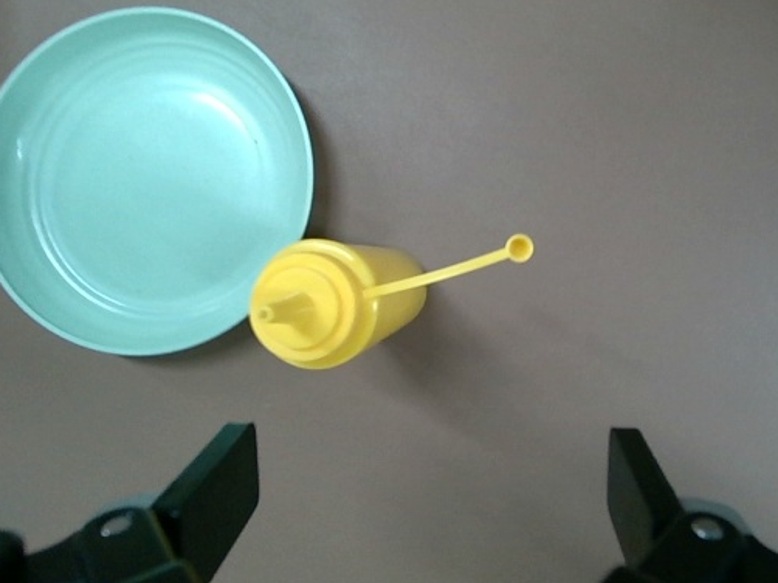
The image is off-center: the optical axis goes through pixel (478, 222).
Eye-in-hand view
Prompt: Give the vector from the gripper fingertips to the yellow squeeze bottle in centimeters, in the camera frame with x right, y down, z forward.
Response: -4.1, -3.4, 4.3

